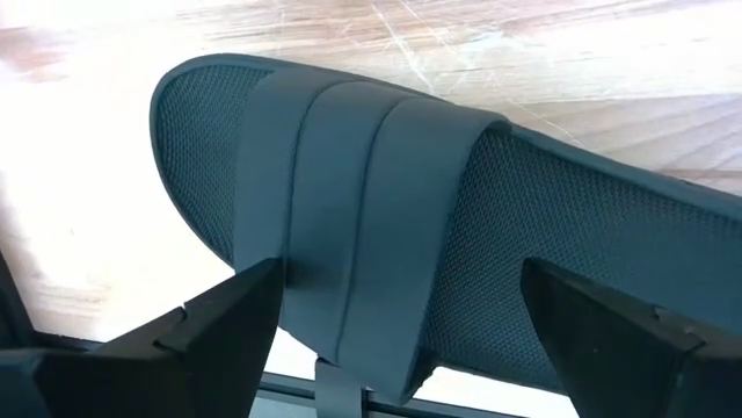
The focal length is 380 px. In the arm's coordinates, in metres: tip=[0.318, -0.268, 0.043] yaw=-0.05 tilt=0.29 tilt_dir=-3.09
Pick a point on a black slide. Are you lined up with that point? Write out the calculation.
Black slide: at (369, 181)
Spot straight below the gripper: (408, 277)
Offset right in the image ≈ -0.012 m
Offset up in the image ≈ 0.027 m
Image right, in the arm's axes = (cos(yaw), sin(yaw)) = (cos(-0.05), sin(-0.05)) = (0.999, -0.050)
Image up, in the arm's axes = (-sin(yaw), cos(yaw)) = (0.050, 0.999)
Move = offset right × image right + offset up × image up = -0.012 × (0.999, -0.050) + 0.027 × (0.050, 0.999) = (-0.011, 0.028) m
New position = tip + move = (0.318, -0.268) + (-0.011, 0.028) = (0.307, -0.240) m
Distance to move = √((-0.011)² + 0.028²) = 0.030 m
Lined up (within 0.02 m)? 0.030 ≥ 0.02, so no
